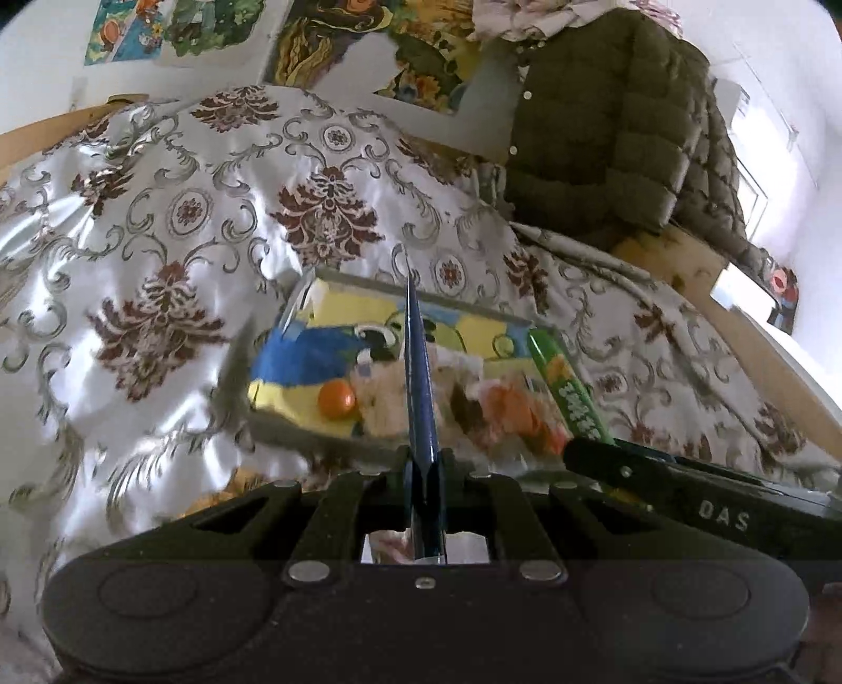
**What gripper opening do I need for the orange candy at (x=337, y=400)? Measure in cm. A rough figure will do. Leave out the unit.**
4

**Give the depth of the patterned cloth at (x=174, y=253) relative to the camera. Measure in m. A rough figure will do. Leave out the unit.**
0.39

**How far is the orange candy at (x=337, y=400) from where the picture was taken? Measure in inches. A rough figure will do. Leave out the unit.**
14

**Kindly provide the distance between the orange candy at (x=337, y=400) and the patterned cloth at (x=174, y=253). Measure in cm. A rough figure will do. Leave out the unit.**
28

